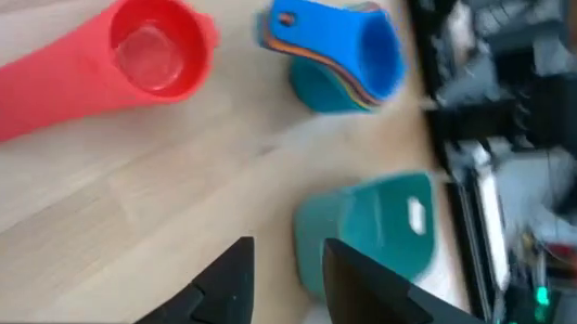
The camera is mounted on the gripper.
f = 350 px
nearest to tool tip (the teal basket seen at (x=371, y=229) vs the red measuring cup seen at (x=144, y=50)): The red measuring cup.
